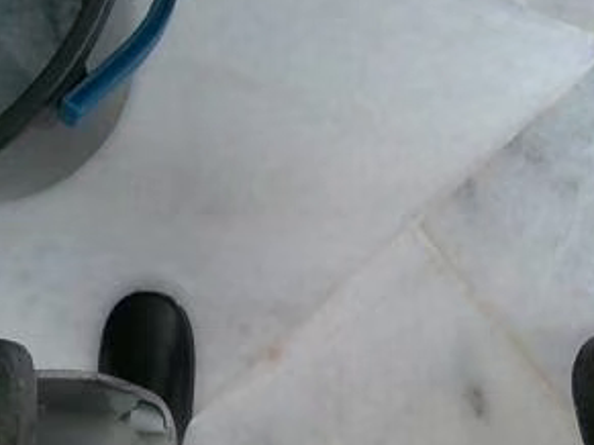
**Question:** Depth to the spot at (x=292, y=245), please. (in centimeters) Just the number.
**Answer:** 61.5

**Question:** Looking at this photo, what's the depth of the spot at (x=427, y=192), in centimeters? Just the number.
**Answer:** 62.6

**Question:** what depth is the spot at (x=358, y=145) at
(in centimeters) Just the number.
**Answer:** 62.4

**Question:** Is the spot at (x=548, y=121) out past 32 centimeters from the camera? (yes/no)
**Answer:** yes

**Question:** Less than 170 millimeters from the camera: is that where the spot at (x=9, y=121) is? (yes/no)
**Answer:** no

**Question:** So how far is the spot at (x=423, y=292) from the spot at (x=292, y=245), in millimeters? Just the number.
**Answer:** 102

